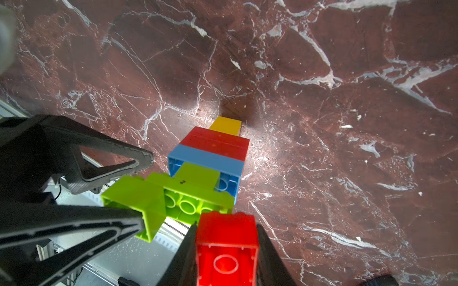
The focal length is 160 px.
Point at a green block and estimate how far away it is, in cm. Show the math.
Pixel: (132, 193)
Endpoints: (117, 181), (161, 224)
Size in pixels = sqrt((161 - 117)**2 + (224 - 181)**2) = 62 px
Real size ~ 4.2 cm
Depth = focal length * real size / size in pixels = 160 * 4.2 / 62 = 10.8 cm
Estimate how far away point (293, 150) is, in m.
0.21
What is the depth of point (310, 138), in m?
0.20
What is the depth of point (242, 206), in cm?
28.1
